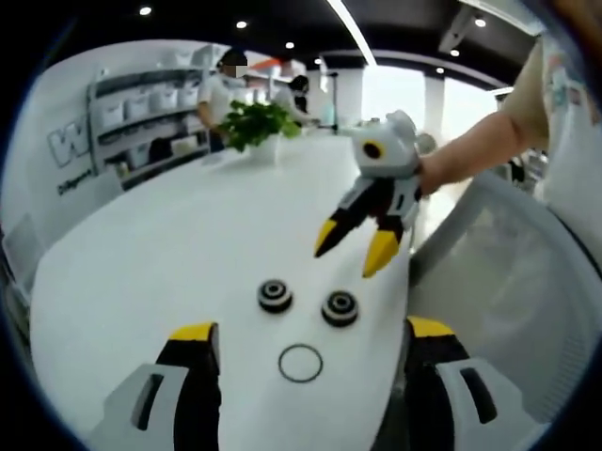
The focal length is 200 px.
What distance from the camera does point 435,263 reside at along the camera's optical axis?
0.869ft

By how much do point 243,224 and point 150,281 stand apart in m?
0.22

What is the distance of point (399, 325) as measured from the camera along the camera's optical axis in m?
0.20

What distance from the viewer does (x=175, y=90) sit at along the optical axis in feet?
4.54

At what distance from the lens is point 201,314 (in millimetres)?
215

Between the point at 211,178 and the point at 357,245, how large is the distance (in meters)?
0.61

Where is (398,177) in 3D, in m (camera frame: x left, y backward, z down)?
(-0.112, -0.221, -0.066)

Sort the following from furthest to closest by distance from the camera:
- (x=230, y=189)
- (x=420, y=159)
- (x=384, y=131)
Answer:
(x=230, y=189)
(x=420, y=159)
(x=384, y=131)

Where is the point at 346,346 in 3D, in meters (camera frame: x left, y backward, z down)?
(-0.043, -0.186, 0.123)

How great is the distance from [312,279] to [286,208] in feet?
0.74

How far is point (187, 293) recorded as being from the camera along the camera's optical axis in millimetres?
241

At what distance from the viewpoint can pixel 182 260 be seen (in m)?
0.30

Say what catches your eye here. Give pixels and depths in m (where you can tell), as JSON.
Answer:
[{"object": "ring", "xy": [280, 363]}, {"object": "wheels", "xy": [275, 296], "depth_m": 0.222}]

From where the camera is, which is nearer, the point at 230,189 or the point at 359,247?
the point at 359,247

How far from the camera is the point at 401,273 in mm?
273

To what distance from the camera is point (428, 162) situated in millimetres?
235

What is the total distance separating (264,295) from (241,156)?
3.160 ft
